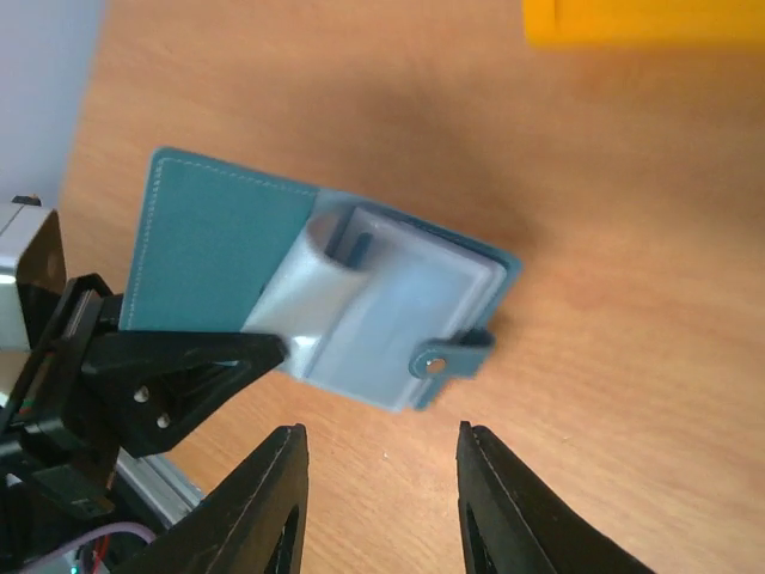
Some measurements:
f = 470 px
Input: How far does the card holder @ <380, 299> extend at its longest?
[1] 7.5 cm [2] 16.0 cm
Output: 2
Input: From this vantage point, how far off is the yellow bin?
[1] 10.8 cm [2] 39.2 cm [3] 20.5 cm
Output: 3
